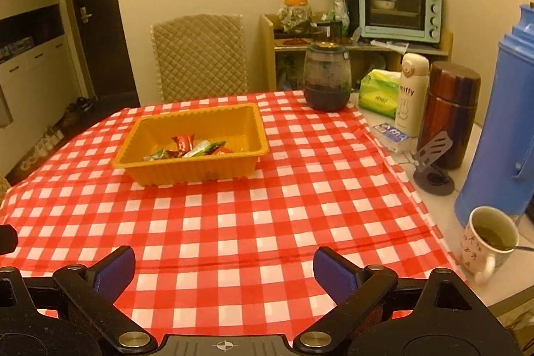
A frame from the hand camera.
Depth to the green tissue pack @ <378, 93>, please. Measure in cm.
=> 72.0
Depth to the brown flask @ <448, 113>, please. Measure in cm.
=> 46.7
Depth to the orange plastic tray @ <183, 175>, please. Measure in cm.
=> 55.7
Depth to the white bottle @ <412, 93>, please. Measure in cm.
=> 56.8
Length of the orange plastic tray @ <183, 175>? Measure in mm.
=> 283
